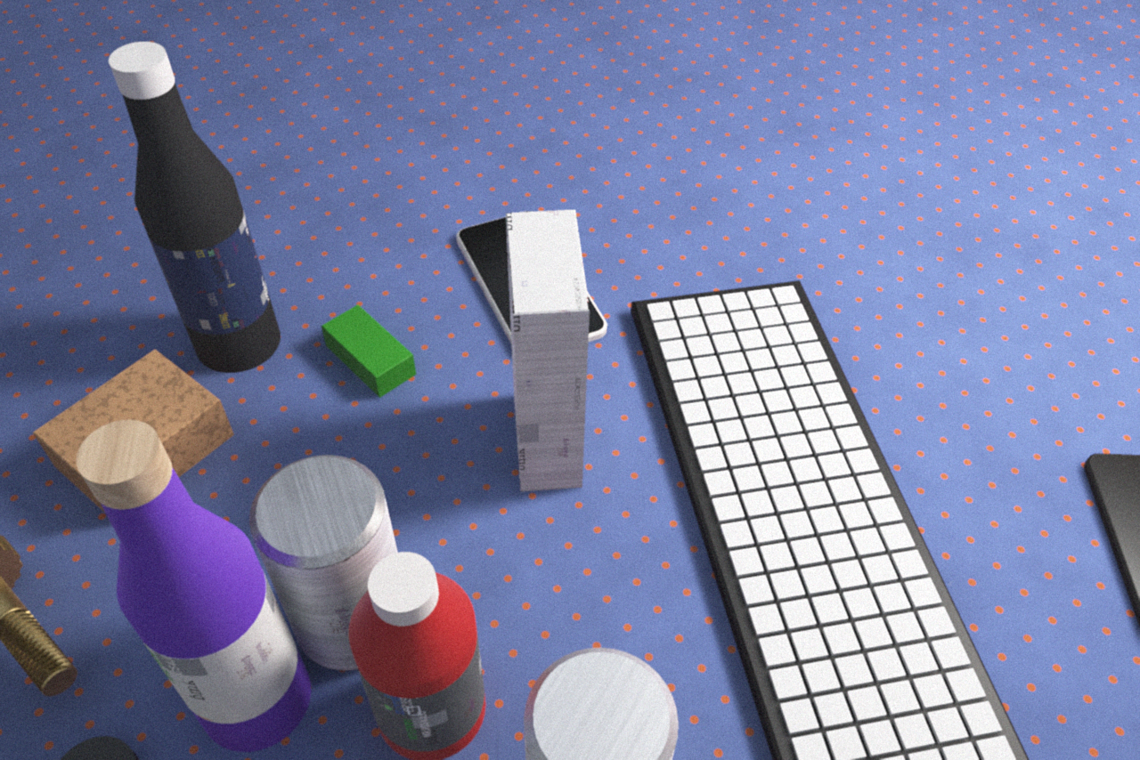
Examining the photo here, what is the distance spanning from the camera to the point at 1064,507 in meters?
0.644

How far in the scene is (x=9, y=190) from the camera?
83.0 centimetres

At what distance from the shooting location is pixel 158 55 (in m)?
0.551

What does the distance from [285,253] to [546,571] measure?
348 millimetres

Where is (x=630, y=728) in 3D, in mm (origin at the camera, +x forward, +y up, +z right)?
(424, -147, 25)

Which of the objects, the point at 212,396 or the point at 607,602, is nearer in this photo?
the point at 607,602

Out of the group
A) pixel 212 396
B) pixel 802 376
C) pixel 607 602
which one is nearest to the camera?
pixel 607 602

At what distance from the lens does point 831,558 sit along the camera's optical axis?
598 mm

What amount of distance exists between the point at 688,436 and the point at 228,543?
0.318 metres

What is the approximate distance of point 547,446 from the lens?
0.610 meters

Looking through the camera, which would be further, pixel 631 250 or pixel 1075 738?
pixel 631 250

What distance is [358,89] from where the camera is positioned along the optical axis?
3.051ft

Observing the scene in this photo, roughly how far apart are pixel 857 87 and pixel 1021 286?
0.274 m

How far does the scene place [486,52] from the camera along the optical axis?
0.973 meters

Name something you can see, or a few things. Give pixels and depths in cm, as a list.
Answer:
- box [548, 346]: 54.1 cm
- block [369, 351]: 69.2 cm

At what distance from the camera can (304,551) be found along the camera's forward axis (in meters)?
0.477

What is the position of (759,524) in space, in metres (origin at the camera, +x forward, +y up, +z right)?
(0.613, -0.088, 0.115)

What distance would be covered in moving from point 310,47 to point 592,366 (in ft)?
1.592
